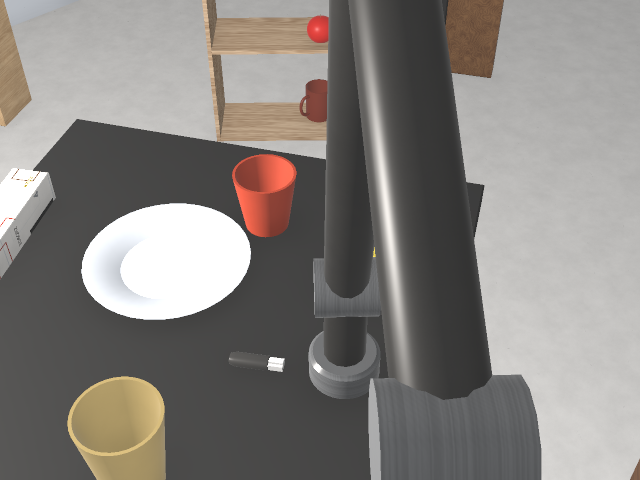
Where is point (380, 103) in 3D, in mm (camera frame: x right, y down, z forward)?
(25, -56, 335)

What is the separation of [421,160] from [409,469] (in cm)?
11.8

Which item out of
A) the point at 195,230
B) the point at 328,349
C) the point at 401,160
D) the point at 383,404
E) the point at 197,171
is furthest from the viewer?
the point at 197,171

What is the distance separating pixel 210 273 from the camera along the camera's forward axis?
91.8 centimetres

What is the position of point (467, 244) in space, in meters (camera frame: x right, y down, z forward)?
(0.058, 0.002, 0.323)

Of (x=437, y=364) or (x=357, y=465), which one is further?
(x=357, y=465)

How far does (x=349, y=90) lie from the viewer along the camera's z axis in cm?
49.0

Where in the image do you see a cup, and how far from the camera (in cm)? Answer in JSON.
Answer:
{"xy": [265, 206], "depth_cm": 92.5}

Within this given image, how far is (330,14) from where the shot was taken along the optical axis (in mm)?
459

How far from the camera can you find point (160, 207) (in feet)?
3.230

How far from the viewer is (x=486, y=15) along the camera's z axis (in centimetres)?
263.7

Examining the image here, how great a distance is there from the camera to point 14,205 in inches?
37.35

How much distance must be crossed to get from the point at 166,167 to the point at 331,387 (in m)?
0.426

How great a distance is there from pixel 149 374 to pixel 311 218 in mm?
286

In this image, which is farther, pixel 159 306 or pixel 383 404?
pixel 159 306

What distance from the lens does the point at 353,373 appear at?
2.541ft

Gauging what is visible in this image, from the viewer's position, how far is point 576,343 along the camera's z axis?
1921 millimetres

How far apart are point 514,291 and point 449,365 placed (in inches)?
70.69
